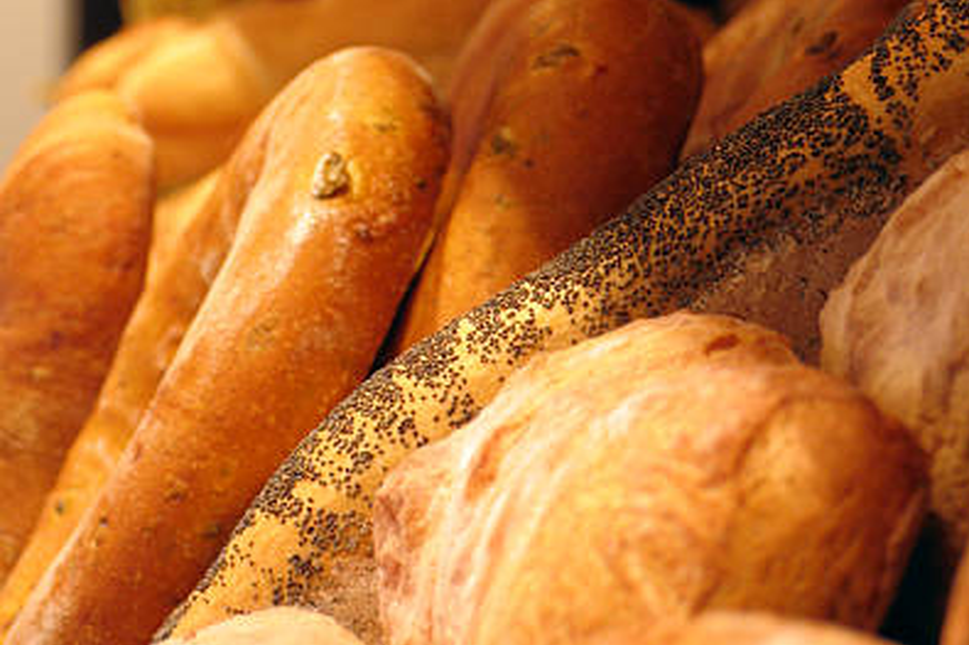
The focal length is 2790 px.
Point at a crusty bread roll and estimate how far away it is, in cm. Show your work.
Pixel: (643, 499)
Opposite edges: (379, 557), (913, 445)
Span in the image = √((913 - 379)² + (557 - 445)²) = 546 px
Actual span ≈ 14.1 cm
Distance from the camera = focal length × actual span / span in the image = 2790 × 14.1 / 546 = 72.0 cm
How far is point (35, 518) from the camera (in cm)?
109.6
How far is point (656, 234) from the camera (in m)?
0.881
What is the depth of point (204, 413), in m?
0.952
